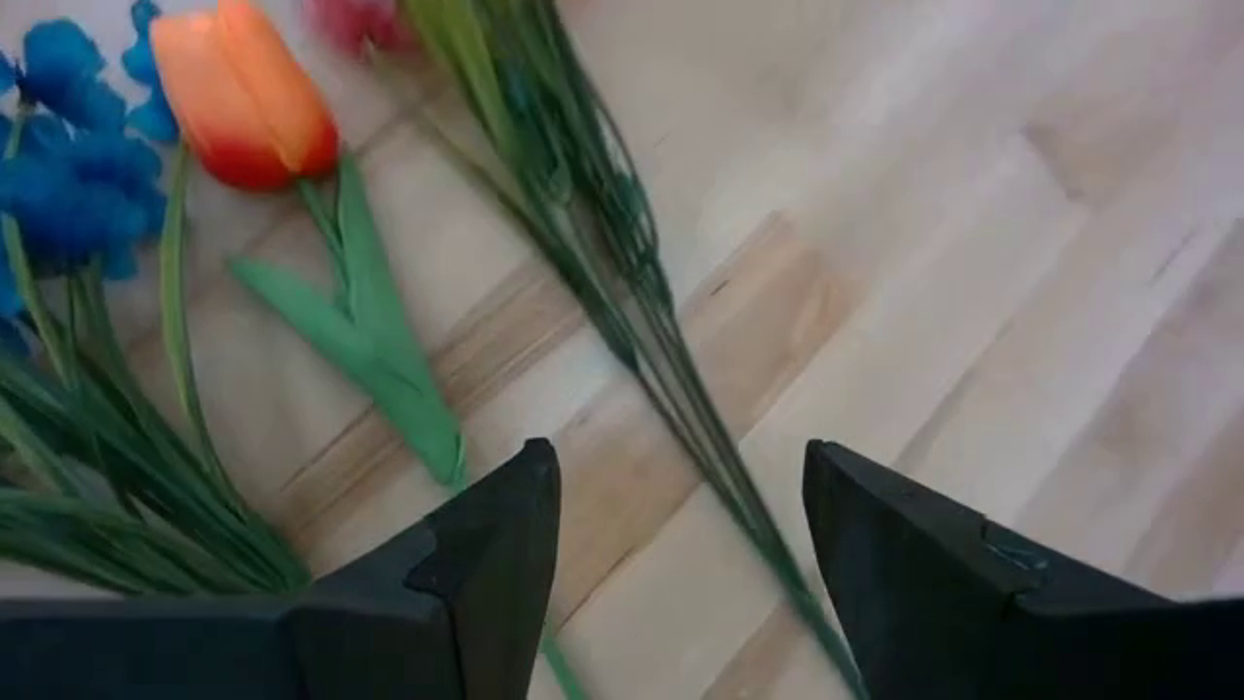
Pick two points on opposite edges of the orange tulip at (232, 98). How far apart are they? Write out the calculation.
Physical span ≈ 3.1 cm
Opposite edges: (180, 122), (299, 69)
Span in pixels = √((299 − 180)² + (122 − 69)²) = 130 px
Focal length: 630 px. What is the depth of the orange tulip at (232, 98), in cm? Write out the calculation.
Depth = focal length × physical span ÷ span in pixels = 630 × 3.1 ÷ 130 = 15.0 cm
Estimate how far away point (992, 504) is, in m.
0.214
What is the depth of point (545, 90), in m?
0.181
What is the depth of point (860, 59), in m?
0.220
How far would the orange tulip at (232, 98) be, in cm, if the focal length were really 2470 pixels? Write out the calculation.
Depth = focal length × physical span ÷ span in pixels = 2470 × 3.1 ÷ 130 = 58.9 cm
